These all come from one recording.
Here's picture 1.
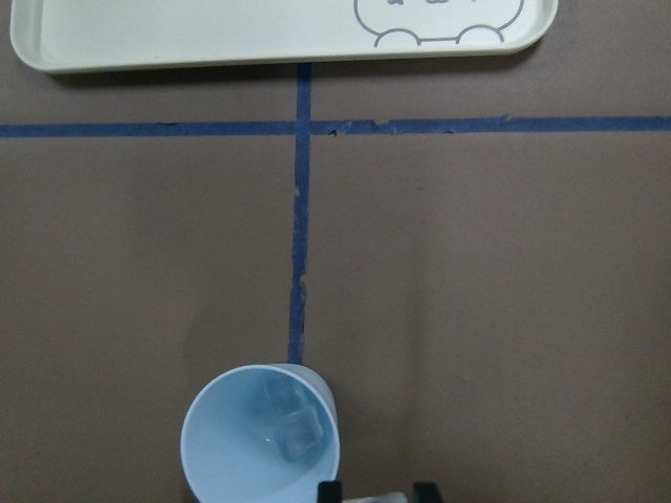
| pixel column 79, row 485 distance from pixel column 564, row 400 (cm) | 32 |
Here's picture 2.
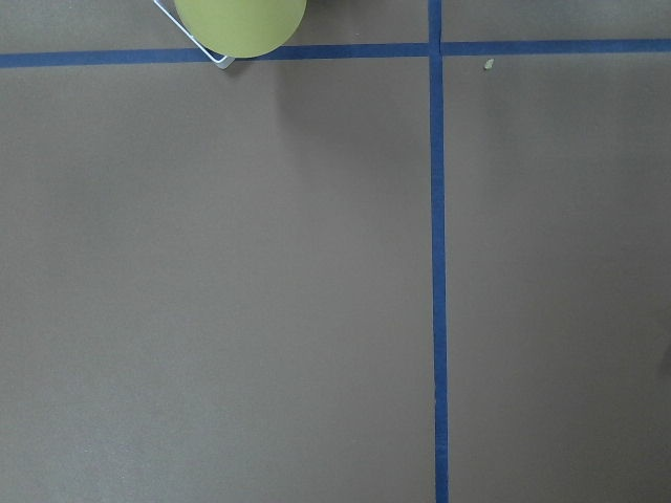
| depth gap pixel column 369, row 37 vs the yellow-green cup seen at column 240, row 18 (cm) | 12 |
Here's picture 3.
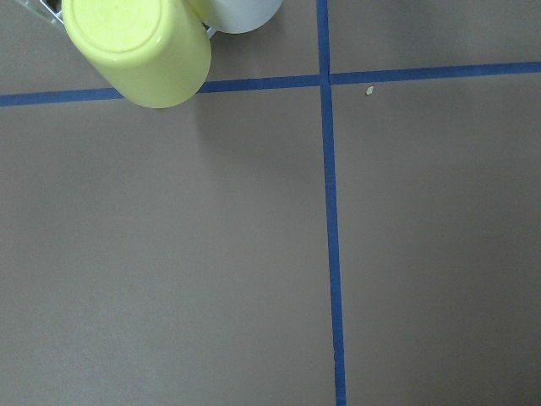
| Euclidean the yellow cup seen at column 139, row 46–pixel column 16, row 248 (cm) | 27 |
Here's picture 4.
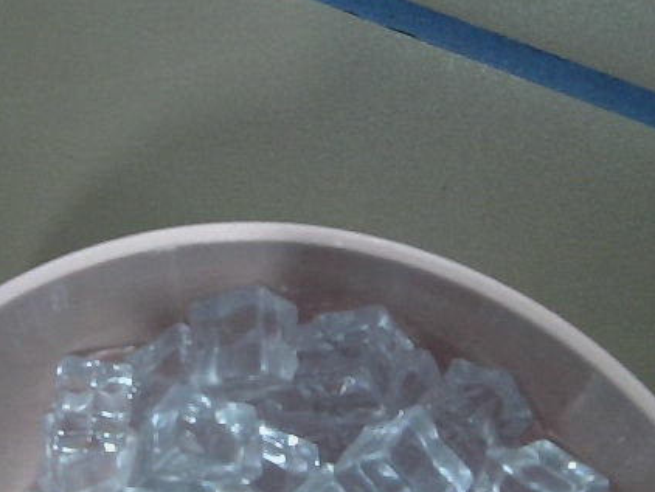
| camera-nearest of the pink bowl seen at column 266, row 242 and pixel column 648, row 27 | pink bowl seen at column 266, row 242 |
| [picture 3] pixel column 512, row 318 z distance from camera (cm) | 38 |
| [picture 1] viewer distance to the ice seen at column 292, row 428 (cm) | 31 |
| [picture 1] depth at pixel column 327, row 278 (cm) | 32 |
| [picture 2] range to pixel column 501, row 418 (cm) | 38 |
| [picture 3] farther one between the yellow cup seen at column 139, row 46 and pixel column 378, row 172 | pixel column 378, row 172 |
